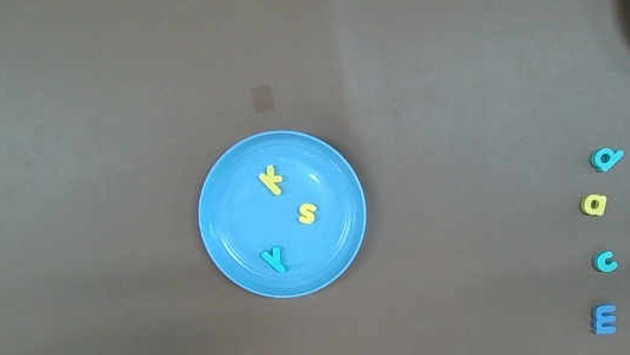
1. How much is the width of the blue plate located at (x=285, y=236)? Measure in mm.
197 millimetres
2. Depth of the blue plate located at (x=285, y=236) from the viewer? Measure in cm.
56 centimetres
